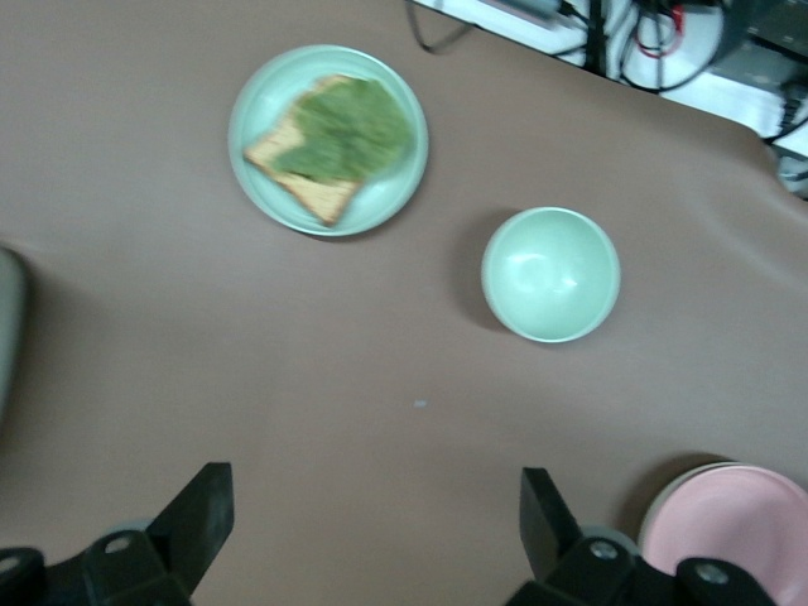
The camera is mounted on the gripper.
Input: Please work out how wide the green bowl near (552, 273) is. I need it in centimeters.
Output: Something like 14.5 cm.
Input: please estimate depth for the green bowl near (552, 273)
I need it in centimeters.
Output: The green bowl near (552, 273) sits about 52.7 cm away.
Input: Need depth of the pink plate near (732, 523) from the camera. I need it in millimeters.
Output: Estimated at 533 mm.
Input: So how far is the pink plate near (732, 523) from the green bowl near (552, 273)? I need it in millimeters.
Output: Looks like 340 mm.
